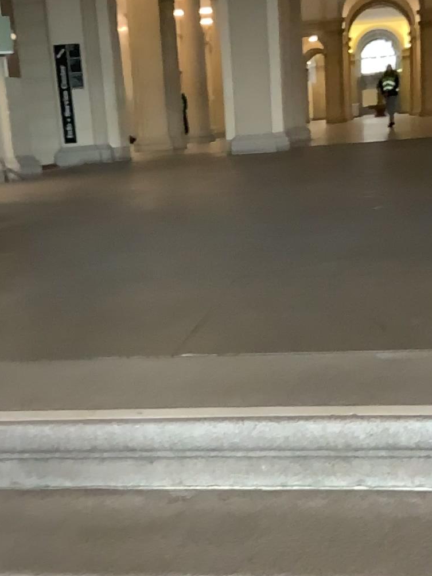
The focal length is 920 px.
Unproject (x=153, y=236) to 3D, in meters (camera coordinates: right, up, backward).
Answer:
(-0.28, 0.23, -4.10)

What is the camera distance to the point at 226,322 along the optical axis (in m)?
2.35

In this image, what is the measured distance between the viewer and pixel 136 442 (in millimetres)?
1694

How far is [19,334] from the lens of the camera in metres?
2.41

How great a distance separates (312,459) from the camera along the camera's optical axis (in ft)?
5.39

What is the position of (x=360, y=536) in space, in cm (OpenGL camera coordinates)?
(23, -40, -146)

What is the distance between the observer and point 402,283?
271 cm

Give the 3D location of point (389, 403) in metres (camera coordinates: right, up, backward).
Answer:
(0.31, -0.21, -1.63)

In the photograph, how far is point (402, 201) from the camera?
4.71m

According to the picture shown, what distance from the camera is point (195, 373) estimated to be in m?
1.89

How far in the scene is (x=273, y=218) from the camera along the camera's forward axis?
437 centimetres

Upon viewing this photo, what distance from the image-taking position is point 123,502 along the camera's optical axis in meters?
1.65
